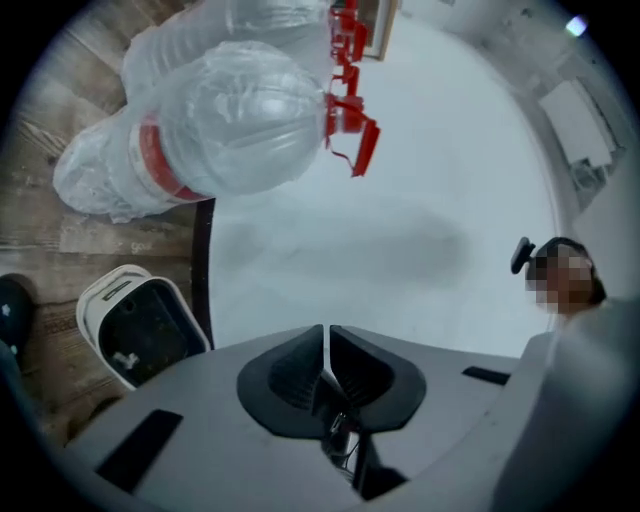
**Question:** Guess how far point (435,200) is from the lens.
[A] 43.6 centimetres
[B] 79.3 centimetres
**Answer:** [A] 43.6 centimetres

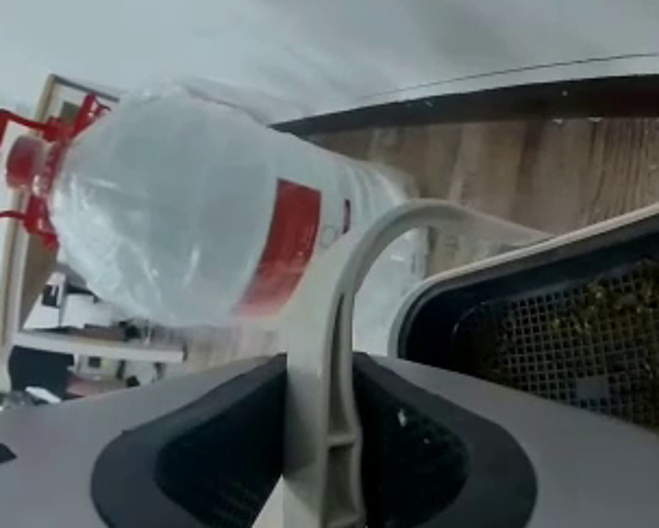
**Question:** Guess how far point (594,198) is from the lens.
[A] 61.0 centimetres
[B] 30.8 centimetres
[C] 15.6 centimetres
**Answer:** [B] 30.8 centimetres

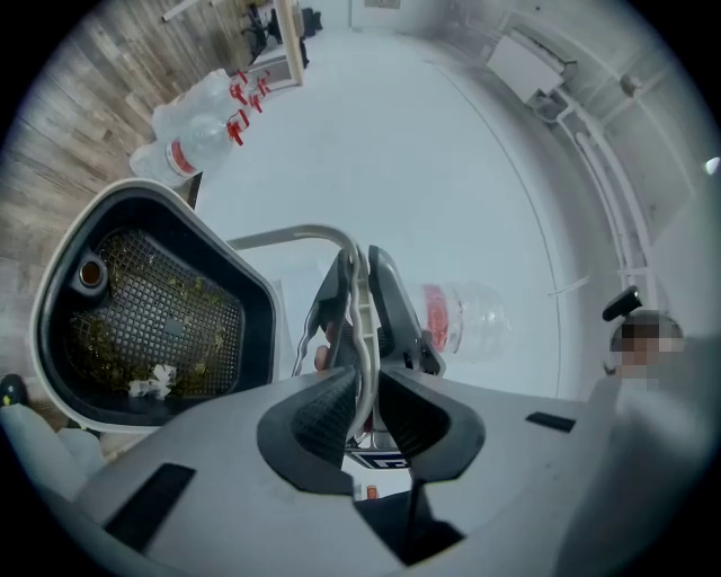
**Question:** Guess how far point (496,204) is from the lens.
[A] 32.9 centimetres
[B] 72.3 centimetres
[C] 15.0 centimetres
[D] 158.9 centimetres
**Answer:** [B] 72.3 centimetres

